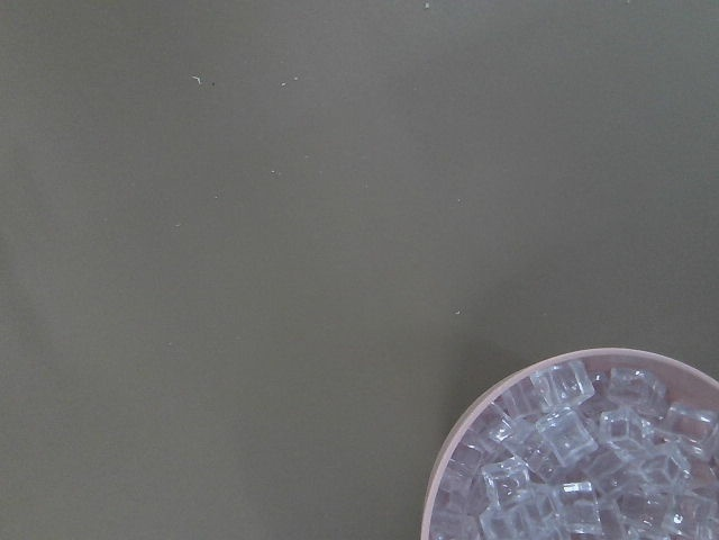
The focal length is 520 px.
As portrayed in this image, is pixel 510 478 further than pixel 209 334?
No

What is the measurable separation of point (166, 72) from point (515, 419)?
32.4cm

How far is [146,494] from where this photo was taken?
337mm

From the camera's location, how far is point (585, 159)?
0.38 meters

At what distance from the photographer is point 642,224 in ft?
1.23

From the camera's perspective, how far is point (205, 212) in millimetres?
359

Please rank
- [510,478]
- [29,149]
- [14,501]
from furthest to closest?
[29,149] > [14,501] > [510,478]

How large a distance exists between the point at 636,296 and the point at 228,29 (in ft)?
1.14

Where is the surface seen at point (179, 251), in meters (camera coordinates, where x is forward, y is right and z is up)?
(0.355, -0.123, 0.015)

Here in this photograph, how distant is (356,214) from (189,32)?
177 mm

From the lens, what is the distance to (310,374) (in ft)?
1.15

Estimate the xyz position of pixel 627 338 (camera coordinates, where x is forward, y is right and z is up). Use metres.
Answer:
(0.366, 0.187, -0.046)

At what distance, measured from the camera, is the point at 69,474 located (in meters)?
0.34

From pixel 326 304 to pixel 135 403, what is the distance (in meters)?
0.14

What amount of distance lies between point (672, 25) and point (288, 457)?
42.2cm

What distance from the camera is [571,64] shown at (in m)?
0.39

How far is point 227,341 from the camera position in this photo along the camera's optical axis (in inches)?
13.78

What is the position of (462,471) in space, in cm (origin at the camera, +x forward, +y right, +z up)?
(29.8, 5.8, -11.3)

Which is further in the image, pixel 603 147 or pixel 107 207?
pixel 603 147

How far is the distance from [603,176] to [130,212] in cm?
33.4

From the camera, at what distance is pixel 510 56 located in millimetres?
383

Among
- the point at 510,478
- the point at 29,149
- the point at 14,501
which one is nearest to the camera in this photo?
the point at 510,478
